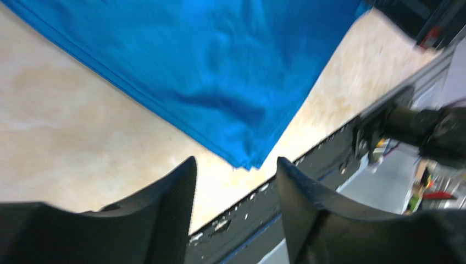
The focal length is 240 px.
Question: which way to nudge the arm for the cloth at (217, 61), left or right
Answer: Left

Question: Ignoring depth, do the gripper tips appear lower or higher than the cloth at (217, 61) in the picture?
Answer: Lower

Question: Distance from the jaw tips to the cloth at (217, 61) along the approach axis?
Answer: Approximately 8.1 cm

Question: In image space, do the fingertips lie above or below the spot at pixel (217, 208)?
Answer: Above

